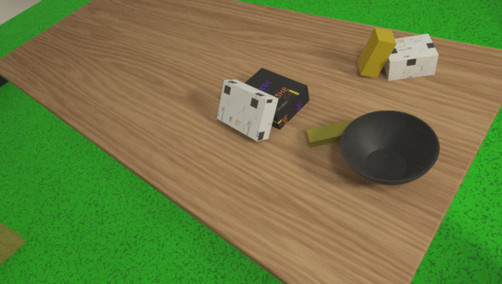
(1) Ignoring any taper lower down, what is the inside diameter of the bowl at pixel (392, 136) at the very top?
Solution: 126 millimeters
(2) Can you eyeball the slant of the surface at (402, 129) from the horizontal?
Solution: 56 degrees
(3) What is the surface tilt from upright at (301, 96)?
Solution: 1 degree
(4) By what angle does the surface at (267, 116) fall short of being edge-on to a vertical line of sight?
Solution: 0 degrees
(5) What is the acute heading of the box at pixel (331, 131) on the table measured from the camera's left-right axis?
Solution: 5 degrees
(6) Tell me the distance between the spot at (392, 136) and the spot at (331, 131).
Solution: 96 millimeters
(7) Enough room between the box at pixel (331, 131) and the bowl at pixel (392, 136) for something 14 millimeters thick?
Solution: yes
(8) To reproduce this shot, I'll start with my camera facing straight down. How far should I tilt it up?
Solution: 43 degrees
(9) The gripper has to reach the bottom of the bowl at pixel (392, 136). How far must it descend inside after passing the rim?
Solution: 51 millimeters
